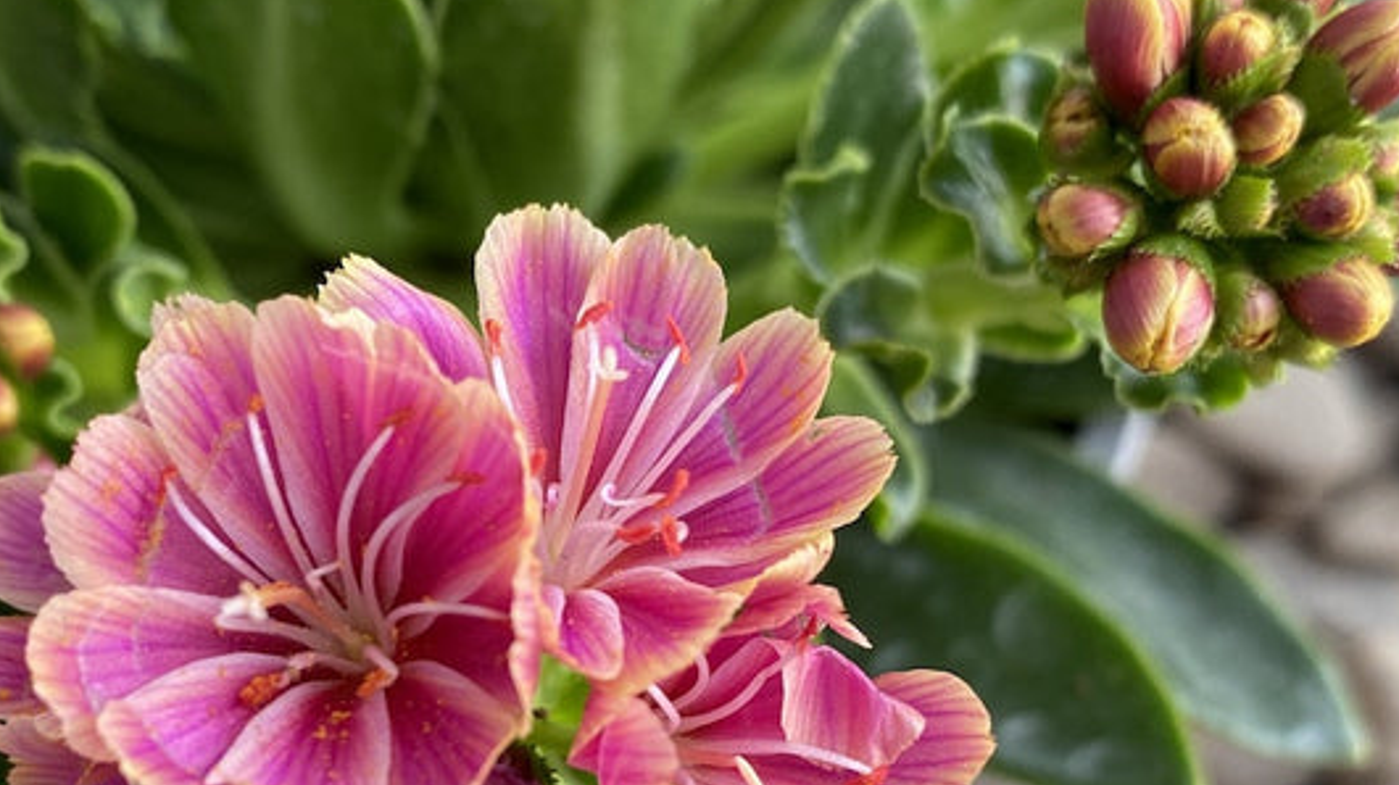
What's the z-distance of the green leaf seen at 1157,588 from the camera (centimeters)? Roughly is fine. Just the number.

26

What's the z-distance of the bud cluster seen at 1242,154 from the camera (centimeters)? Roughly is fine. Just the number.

19

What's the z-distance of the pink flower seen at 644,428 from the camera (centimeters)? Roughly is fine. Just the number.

17

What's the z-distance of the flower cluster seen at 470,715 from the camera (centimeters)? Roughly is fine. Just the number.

16

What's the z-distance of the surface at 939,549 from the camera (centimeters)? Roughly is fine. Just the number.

23

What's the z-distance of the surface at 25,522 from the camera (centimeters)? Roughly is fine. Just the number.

17

